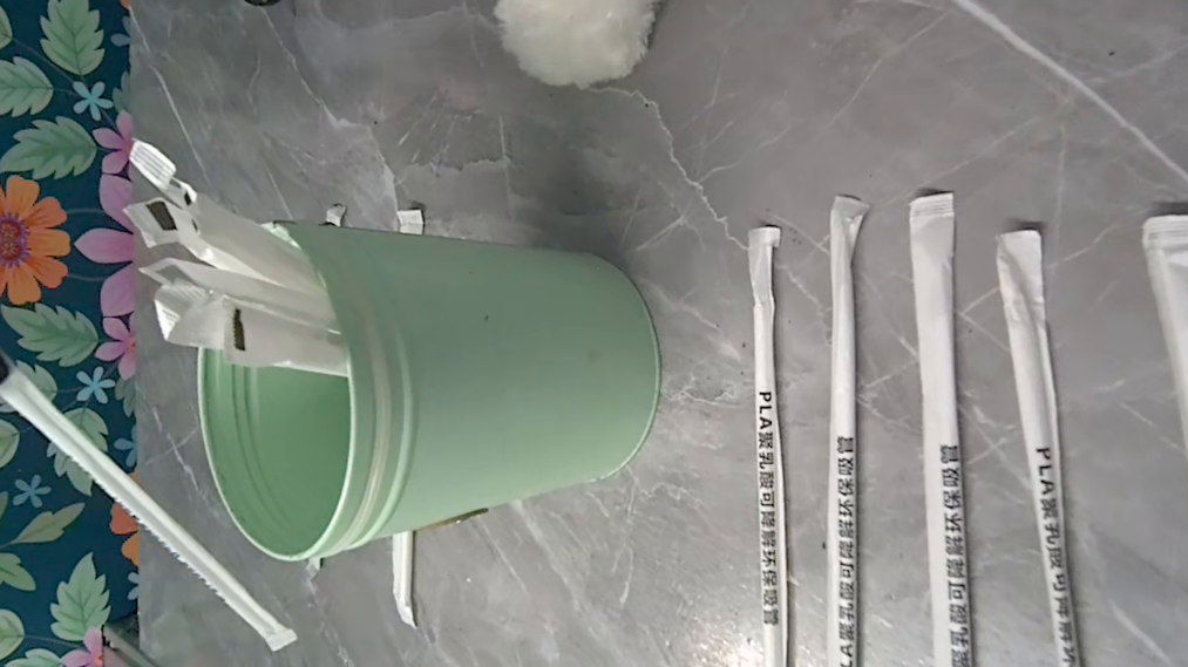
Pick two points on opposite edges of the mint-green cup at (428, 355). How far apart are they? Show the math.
Real size ≈ 18.4 cm
Edges: (202, 420), (639, 296)
Size in pixels = √((639 − 202)² + (420 − 296)²) = 454 px
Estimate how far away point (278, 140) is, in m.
0.549
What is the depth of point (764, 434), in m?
0.321
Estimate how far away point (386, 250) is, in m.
0.274
